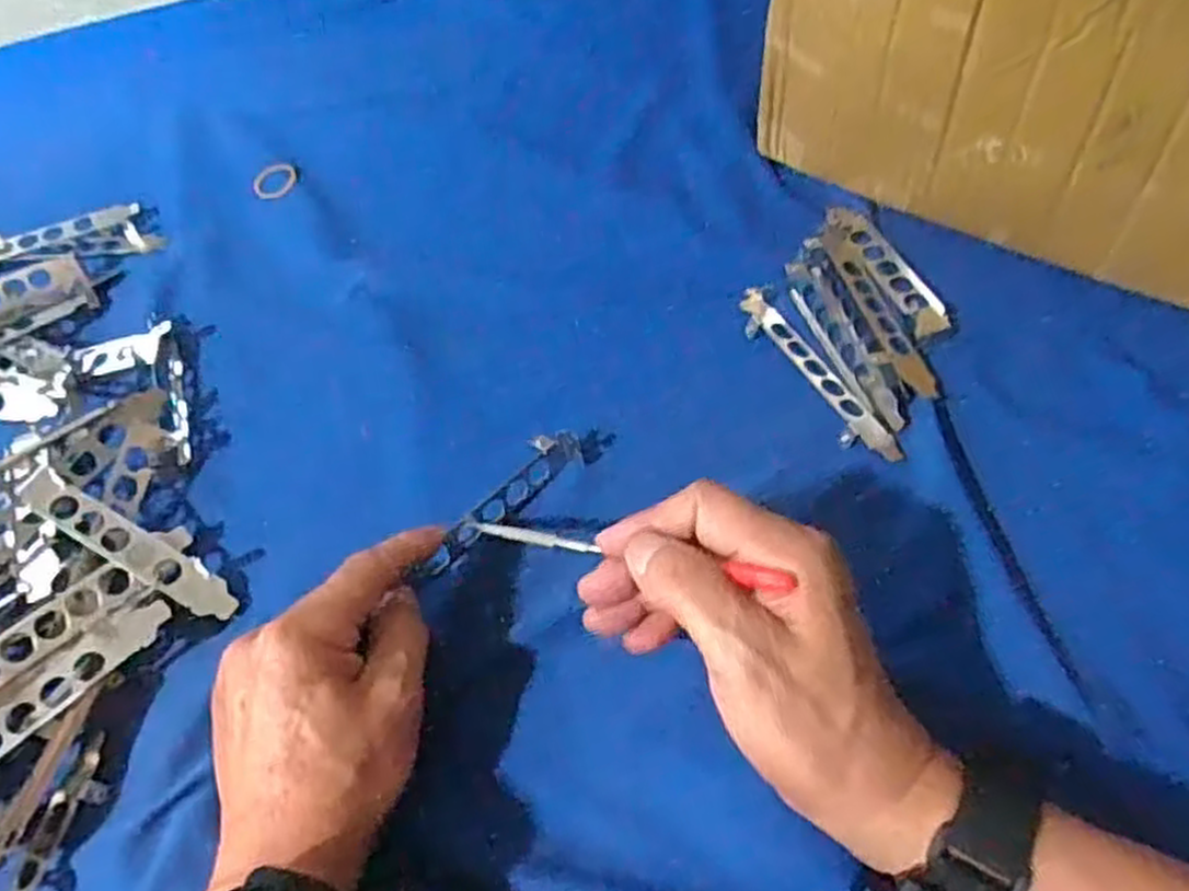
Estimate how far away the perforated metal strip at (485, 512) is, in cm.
41.1
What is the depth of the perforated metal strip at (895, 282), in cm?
48.2
